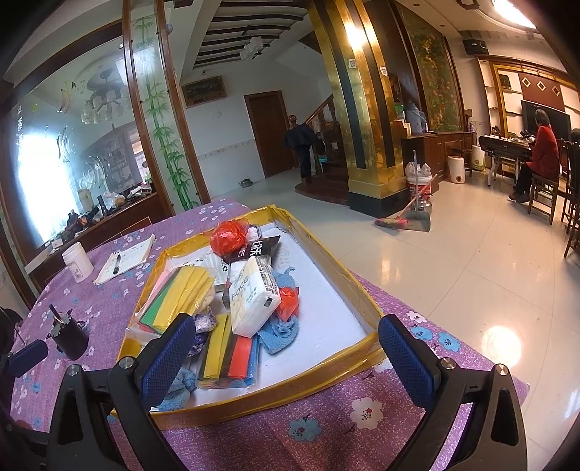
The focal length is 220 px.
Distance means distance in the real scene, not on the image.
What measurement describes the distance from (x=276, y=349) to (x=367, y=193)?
2124 millimetres

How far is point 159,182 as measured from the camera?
111.8 cm

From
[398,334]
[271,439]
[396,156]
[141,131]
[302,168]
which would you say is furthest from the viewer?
[302,168]

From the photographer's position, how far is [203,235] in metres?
0.379

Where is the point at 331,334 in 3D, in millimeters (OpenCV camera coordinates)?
(39, 72, 178)

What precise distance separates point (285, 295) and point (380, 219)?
1940mm

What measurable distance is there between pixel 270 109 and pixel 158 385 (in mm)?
5444

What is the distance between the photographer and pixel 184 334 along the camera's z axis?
94 millimetres

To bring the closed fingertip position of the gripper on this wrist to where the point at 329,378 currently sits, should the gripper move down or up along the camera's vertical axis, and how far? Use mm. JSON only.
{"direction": "down", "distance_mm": 49}

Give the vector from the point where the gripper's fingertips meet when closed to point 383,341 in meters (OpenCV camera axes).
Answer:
(0.047, 0.009, -0.032)

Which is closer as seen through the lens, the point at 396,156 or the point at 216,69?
the point at 396,156

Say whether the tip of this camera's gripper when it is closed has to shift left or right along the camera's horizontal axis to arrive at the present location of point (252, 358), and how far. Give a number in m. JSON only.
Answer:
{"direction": "left", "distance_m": 0.028}

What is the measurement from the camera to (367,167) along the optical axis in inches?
73.91

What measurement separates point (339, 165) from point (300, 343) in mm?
3180

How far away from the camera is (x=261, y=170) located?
4.792m

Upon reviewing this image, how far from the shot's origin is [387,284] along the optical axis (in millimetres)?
1275

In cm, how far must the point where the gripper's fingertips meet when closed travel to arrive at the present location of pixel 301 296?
10.3

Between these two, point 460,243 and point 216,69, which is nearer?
point 460,243

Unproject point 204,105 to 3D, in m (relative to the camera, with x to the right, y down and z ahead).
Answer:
(-1.679, -2.978, 3.662)

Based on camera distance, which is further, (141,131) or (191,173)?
(191,173)

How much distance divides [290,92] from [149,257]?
5.435 meters

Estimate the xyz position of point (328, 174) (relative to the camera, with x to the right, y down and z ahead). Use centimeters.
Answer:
(61.6, -109.3, 303.7)

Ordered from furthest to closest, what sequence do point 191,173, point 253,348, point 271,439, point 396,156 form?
point 396,156
point 191,173
point 253,348
point 271,439

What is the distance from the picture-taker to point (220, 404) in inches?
4.31

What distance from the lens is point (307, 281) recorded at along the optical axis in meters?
0.249

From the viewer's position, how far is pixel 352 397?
125 mm

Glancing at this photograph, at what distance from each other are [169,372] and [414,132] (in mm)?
2582
